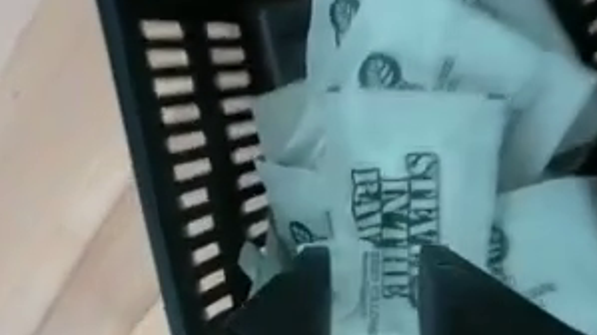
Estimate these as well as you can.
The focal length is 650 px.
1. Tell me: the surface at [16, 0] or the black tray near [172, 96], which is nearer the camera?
The black tray near [172, 96]
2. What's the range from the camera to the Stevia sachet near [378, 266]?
Around 133 millimetres
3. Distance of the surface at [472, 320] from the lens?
Around 76 millimetres
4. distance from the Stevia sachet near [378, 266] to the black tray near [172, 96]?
Around 64 millimetres
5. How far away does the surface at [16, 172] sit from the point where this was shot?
Around 228 millimetres
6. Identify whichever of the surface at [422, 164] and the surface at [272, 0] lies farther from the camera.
The surface at [272, 0]
